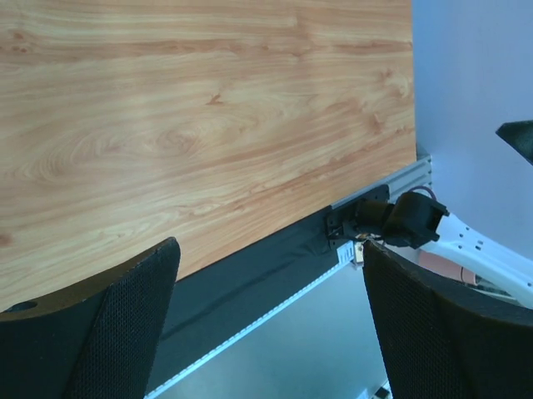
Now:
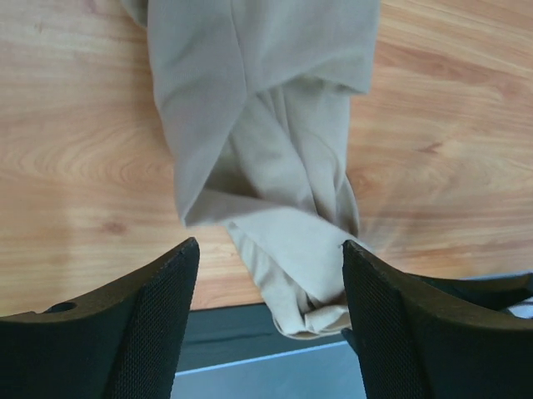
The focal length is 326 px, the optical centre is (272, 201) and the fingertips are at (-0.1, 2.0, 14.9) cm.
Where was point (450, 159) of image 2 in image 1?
[236, 104]
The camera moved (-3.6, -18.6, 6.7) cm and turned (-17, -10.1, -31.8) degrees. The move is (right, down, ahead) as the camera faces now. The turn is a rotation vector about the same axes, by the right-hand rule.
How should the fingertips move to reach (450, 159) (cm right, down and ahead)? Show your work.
Same point in image 1: (236, 104)
Lens distortion: small
With the camera's turn undone = (236, 104) rotated by (17, 10.1, 31.8) degrees = (385, -1)
Disparity in y = -1 - 159 = -160 px
Pixels from centre = -1 - 201 = -202 px
Depth = (focal length × move down - pixels from centre × move ahead) / disparity = (326 × (-18.6) - (-202) × 6.7) / (-160) = (-6063.6 - (-1353.4)) / (-160) = -4710.2 / (-160) = 29.4 cm
Right of the camera ≈ 16.2 cm
Down from the camera ≈ -3.9 cm
Offset = (right, down, depth) - fingertips = (16.2, -3.9, 29.4) - (-0.1, 2.0, 14.9) = (16.3, -5.9, 14.5) cm
If I closed now, would that point be between the fingertips? no
